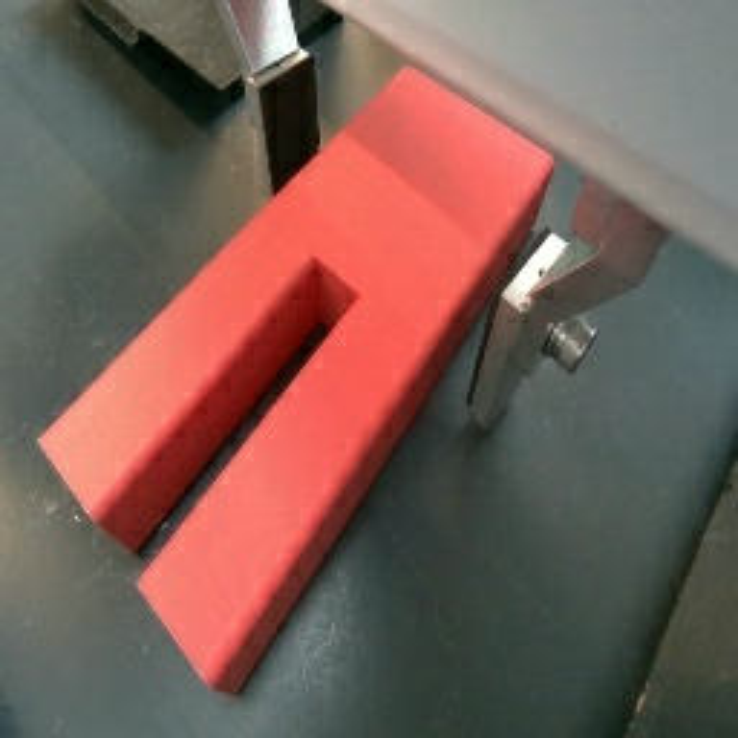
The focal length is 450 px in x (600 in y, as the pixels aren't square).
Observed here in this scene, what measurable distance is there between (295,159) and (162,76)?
0.292 ft

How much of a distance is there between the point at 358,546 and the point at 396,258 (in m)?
0.062

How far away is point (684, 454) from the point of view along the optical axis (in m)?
0.133

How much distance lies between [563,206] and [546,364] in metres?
0.057

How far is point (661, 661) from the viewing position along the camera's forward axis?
4.03 inches

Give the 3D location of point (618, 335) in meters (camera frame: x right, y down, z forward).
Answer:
(0.086, -0.008, 0.149)

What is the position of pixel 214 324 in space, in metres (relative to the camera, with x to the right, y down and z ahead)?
(-0.039, -0.009, 0.121)

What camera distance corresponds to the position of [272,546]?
0.098m

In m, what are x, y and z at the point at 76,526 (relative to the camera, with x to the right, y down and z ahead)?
(-0.079, 0.033, 0.123)

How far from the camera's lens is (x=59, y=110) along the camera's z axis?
19.3 centimetres

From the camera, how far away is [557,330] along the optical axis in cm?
11.0

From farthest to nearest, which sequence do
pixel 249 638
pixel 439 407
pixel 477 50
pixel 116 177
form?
pixel 116 177 → pixel 439 407 → pixel 249 638 → pixel 477 50

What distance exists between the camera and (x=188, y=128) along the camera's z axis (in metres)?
0.189

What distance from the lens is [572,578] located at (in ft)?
0.390

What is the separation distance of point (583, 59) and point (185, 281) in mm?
134

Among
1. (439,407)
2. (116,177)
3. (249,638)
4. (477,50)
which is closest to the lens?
(477,50)

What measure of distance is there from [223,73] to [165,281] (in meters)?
0.081

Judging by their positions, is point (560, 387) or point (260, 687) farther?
point (560, 387)

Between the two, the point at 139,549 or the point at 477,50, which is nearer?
the point at 477,50

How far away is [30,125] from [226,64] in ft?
0.279

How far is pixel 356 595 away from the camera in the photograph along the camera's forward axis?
117 mm

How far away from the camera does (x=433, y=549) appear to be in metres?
0.122

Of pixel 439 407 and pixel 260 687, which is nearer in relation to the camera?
pixel 260 687
